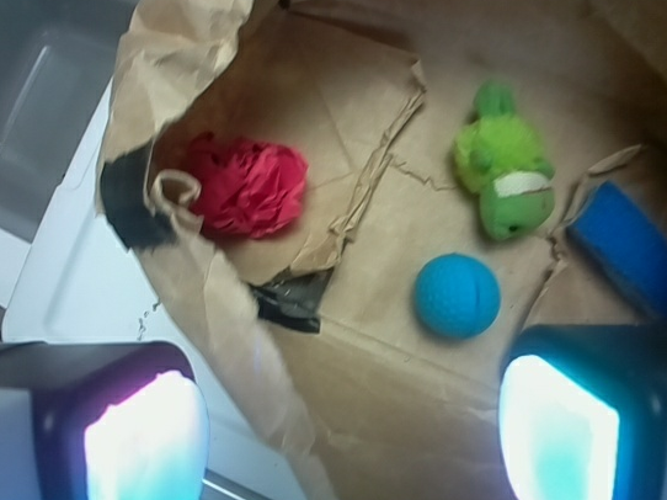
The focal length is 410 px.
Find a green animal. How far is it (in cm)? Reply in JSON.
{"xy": [503, 168], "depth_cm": 19.3}
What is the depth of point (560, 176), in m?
0.216
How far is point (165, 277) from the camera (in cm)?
11.2
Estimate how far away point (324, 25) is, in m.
0.232
